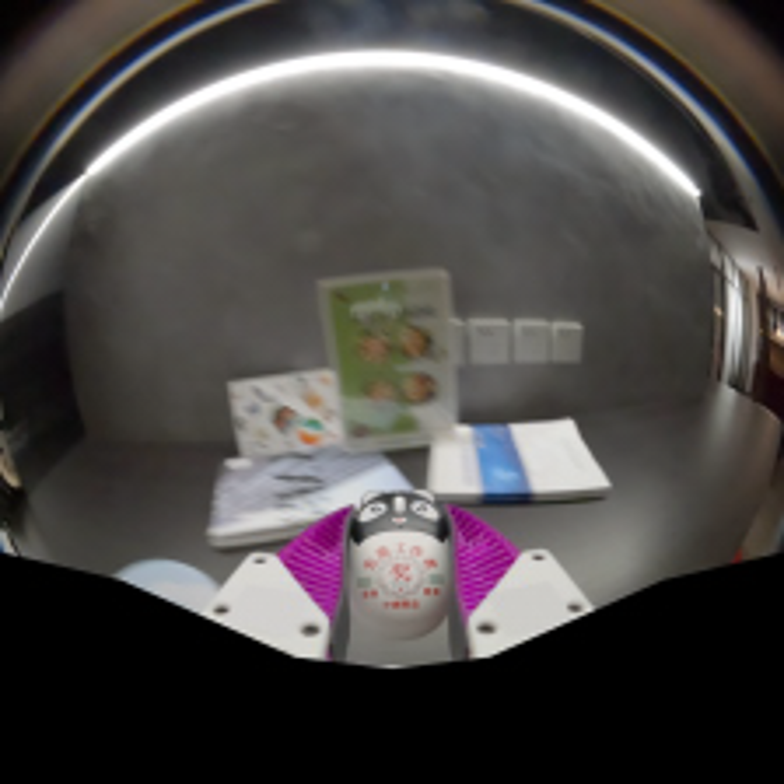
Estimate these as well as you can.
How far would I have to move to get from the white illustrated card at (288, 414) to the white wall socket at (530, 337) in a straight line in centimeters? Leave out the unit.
52.7
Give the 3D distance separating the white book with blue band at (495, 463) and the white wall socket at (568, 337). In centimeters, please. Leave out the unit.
36.6
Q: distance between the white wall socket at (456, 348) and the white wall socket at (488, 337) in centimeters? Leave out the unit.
7.1
